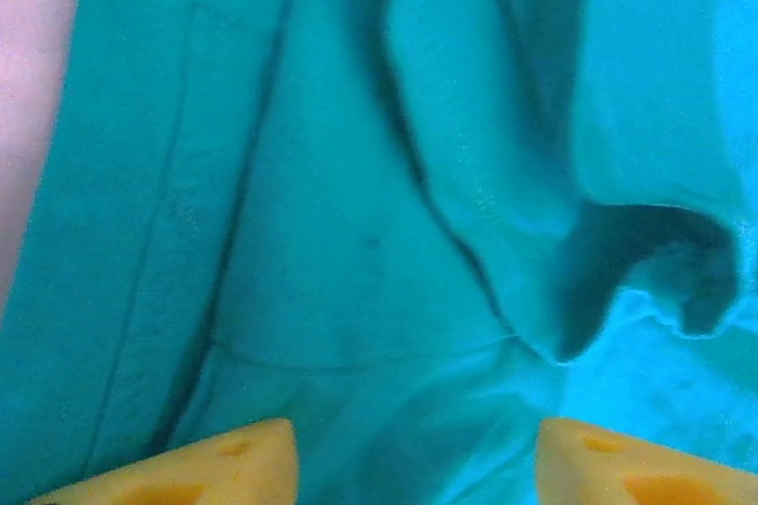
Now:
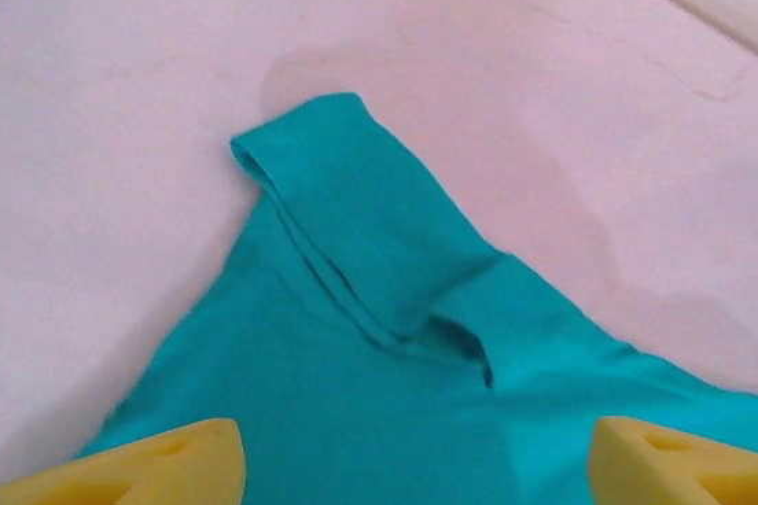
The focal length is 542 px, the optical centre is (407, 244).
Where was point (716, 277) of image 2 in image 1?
out of view
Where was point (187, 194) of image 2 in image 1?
out of view
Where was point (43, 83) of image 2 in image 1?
out of view
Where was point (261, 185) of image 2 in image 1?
out of view
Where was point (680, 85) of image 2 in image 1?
out of view
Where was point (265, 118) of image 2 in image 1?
out of view
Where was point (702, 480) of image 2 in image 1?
on the gripper
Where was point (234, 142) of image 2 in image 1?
out of view
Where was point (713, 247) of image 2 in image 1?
out of view
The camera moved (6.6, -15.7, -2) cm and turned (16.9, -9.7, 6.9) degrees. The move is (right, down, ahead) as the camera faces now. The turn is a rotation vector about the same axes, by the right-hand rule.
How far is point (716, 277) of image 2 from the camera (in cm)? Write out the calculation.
Same point in image 1: out of view, so can't triangulate
Estimated depth ≈ 30.7 cm
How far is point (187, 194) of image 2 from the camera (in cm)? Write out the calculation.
Same point in image 1: out of view, so can't triangulate
Estimated depth ≈ 18.1 cm
